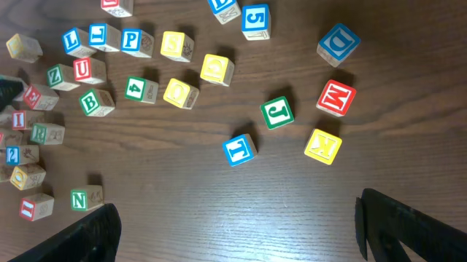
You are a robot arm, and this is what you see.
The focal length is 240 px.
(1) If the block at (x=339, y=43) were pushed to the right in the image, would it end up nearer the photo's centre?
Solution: No.
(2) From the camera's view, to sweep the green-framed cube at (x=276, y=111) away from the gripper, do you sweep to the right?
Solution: Yes.
